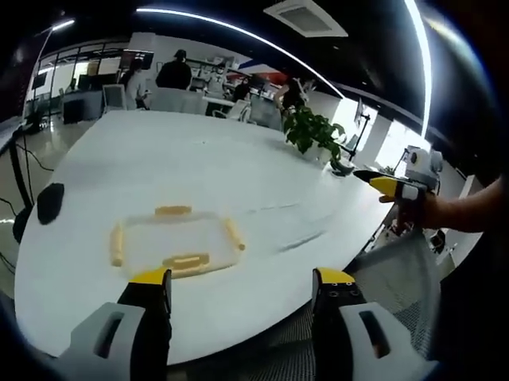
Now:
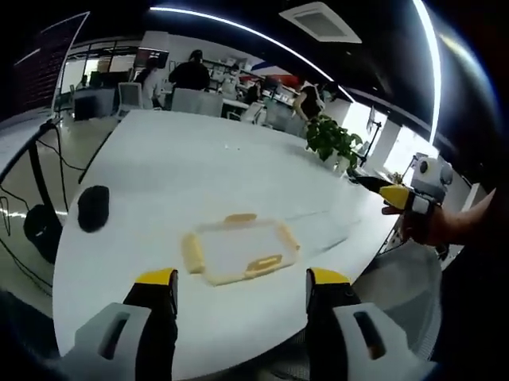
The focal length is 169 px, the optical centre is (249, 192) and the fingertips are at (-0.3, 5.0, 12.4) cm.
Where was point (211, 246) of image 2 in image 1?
[136, 239]
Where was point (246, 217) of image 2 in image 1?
[179, 209]
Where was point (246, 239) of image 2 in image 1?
[178, 234]
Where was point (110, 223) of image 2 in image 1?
[61, 216]
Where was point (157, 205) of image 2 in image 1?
[112, 199]
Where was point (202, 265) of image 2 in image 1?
[118, 258]
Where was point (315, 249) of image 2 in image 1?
[276, 247]
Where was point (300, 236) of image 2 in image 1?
[250, 233]
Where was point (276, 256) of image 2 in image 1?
[198, 255]
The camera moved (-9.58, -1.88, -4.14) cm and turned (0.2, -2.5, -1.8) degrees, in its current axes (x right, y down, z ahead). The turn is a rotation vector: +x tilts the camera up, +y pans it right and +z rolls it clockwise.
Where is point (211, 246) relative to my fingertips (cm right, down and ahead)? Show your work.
In image 1: (136, 239)
Lens distortion: too large to triangulate
Estimated depth: about 25.2 cm
Right of the camera: about -6.0 cm
Down from the camera: about 8.6 cm
Offset = (right, down, depth) - fingertips = (-6.0, 8.6, 25.2) - (-0.3, 5.0, 12.4) = (-5.7, 3.6, 12.8) cm
Between the fingers? no
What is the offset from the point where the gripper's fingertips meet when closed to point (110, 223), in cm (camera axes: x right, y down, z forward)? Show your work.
In image 1: (61, 216)
Lens distortion: too large to triangulate
Estimated depth: about 20.4 cm
Right of the camera: about -22.8 cm
Down from the camera: about 5.1 cm
Offset = (right, down, depth) - fingertips = (-22.8, 5.1, 20.4) - (-0.3, 5.0, 12.4) = (-22.5, 0.1, 8.0) cm
Between the fingers? no
